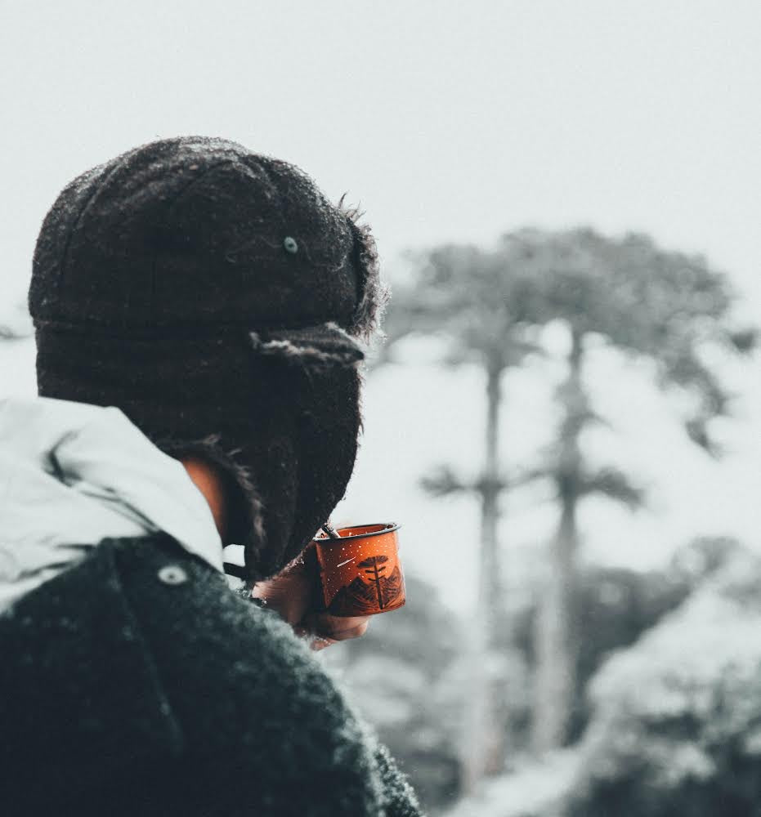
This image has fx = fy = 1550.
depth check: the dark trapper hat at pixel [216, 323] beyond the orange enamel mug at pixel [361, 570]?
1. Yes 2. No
2.
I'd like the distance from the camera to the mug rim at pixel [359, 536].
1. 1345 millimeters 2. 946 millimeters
1.
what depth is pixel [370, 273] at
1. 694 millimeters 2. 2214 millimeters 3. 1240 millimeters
3.
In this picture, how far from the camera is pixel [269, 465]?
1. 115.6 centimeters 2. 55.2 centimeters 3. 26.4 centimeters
1.
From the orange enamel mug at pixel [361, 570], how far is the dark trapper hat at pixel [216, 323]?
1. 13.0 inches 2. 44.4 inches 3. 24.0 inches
1.
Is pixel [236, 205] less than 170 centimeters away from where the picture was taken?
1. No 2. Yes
2.
